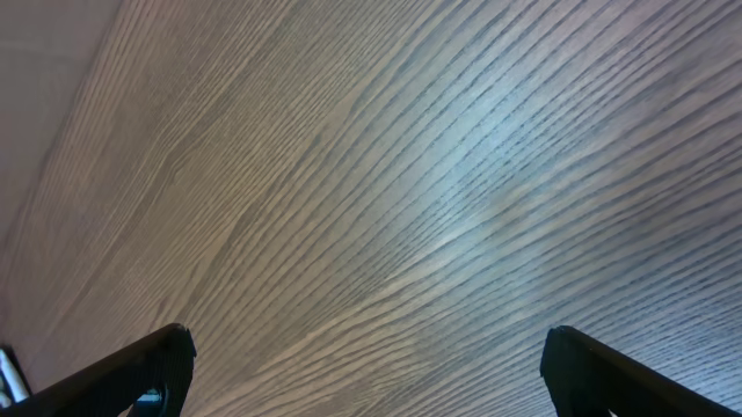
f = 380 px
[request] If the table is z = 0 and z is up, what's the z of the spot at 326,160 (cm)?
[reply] About 0.0 centimeters.
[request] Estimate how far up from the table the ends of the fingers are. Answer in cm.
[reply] About 16.9 centimeters.
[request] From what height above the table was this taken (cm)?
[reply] About 24.8 centimeters.
